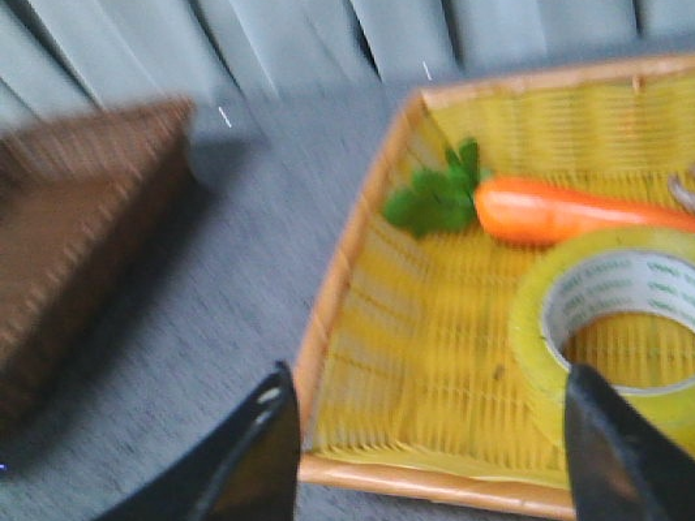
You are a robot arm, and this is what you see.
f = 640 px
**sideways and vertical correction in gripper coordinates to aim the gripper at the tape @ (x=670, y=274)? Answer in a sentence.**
The sideways and vertical offset from the gripper's axis to the tape @ (x=670, y=274) is 4.9 inches to the right and 2.1 inches down.

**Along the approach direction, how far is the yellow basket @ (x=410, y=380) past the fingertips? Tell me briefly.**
Around 7.7 inches to go.

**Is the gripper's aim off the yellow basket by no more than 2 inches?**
no

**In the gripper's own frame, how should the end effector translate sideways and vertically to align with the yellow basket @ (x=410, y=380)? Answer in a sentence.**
Move 0.2 inches to the left and 4.7 inches down.

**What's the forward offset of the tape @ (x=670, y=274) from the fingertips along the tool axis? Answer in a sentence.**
The tape @ (x=670, y=274) is 7.4 inches ahead.

